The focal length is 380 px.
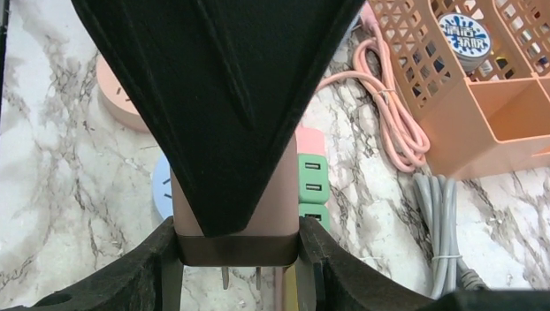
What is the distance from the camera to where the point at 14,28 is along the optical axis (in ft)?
1.286

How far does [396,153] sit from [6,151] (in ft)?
1.223

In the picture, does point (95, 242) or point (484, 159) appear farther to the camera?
point (484, 159)

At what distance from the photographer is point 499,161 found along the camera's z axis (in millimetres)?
381

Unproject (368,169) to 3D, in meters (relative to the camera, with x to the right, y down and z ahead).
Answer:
(0.096, 0.015, 0.399)

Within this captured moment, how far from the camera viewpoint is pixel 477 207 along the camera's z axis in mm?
404

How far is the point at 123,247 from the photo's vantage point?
313 millimetres

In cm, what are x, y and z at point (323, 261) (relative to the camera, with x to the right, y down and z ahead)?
(1.2, 2.7, 9.6)

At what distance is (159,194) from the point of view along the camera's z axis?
1.020ft

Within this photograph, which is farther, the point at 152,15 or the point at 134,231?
the point at 134,231

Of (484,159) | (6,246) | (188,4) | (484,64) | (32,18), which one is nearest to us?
(188,4)

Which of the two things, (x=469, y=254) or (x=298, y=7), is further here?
(x=469, y=254)

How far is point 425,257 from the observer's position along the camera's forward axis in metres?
0.365

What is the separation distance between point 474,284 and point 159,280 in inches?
12.01

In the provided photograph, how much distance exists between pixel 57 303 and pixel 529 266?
441mm

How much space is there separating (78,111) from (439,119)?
1.169 feet

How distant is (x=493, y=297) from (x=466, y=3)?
19.86 inches

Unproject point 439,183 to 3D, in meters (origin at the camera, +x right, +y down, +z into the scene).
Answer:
(0.154, 0.027, 0.363)

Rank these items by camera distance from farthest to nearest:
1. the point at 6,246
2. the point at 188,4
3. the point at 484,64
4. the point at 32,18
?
the point at 484,64, the point at 32,18, the point at 6,246, the point at 188,4

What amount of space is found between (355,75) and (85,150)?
29.2cm

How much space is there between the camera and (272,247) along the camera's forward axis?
0.400 feet

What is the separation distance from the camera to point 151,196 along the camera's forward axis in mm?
338

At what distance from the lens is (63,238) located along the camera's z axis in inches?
12.07
